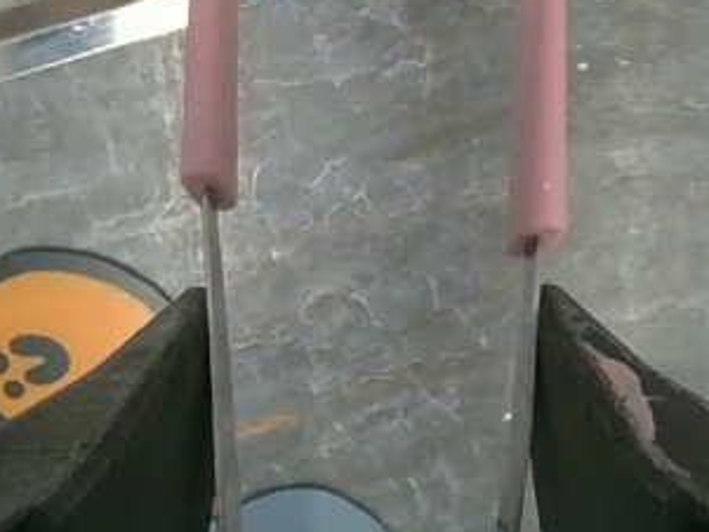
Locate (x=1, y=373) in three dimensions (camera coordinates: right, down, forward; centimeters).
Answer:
(-12.5, 3.7, 37.0)

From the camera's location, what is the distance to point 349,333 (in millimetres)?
367

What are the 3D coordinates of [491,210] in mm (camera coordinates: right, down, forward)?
(47, -20, 349)

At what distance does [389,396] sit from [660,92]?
145 millimetres

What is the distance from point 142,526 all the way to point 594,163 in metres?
0.27

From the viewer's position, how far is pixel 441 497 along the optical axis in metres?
0.40

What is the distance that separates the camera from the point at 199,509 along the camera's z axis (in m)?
0.12

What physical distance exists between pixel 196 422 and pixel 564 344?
1.74 inches

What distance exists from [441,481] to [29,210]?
0.18m

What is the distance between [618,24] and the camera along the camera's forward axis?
324 millimetres

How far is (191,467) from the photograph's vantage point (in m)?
0.12

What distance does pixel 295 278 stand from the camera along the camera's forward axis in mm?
359

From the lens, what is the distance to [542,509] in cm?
13.1

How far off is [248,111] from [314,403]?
112 millimetres

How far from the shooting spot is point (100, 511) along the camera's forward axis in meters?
0.08

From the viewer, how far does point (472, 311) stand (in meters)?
0.36

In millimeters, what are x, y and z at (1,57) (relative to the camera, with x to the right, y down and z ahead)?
(-110, -65, 315)

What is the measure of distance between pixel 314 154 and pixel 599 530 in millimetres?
253
